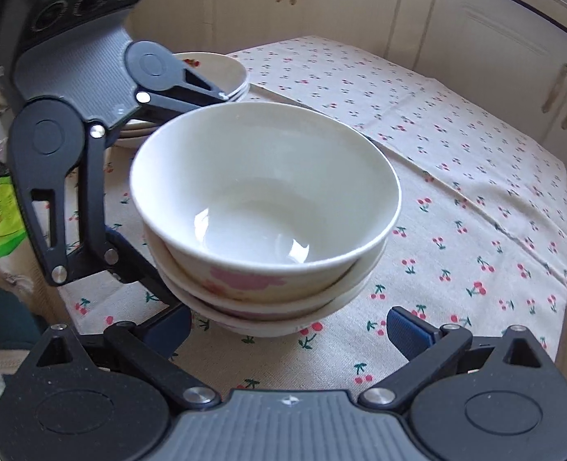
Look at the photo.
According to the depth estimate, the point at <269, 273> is 8 centimeters from the camera.
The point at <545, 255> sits 21 centimeters from the camera.
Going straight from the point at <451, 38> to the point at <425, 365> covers 77 centimeters.
